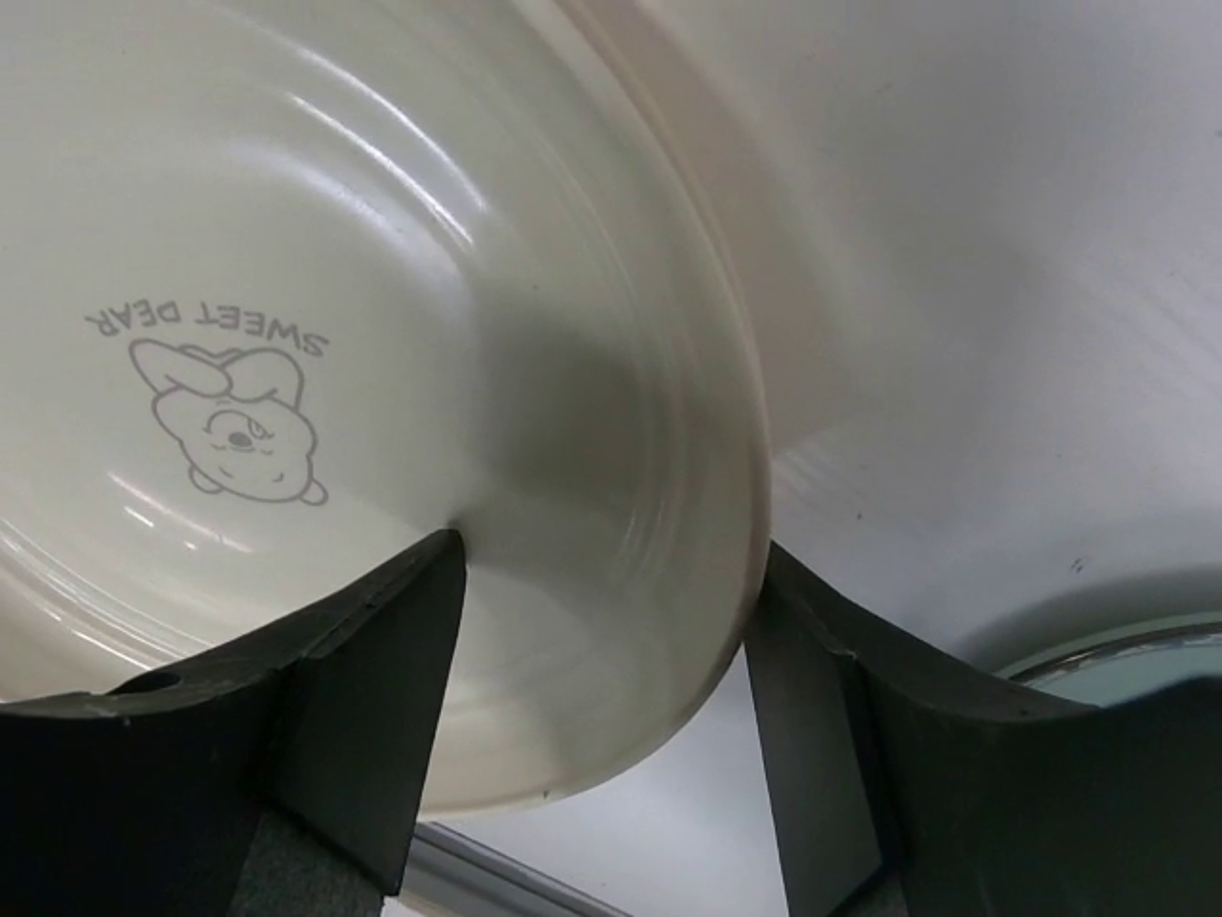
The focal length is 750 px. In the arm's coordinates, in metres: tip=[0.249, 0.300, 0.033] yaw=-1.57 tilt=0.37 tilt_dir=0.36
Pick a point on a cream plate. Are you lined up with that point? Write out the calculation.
Cream plate: at (363, 277)
Spot straight below the gripper: (598, 549)
Error right in the image ≈ -0.037 m
Error up in the image ≈ 0.055 m
Image right, in the arm's axes = (cos(yaw), sin(yaw)) = (cos(-1.57), sin(-1.57)) = (0.001, -1.000)
Image up, in the arm's axes = (-sin(yaw), cos(yaw)) = (1.000, 0.001)
Move = error right × image right + error up × image up = -0.037 × (0.001, -1.000) + 0.055 × (1.000, 0.001) = (0.055, 0.037) m
New position = tip + move = (0.249, 0.300) + (0.055, 0.037) = (0.304, 0.337) m
Length of the move = √(0.055² + 0.037²) = 0.066 m
Lined up (within 0.02 m)? 0.066 ≥ 0.02, so no
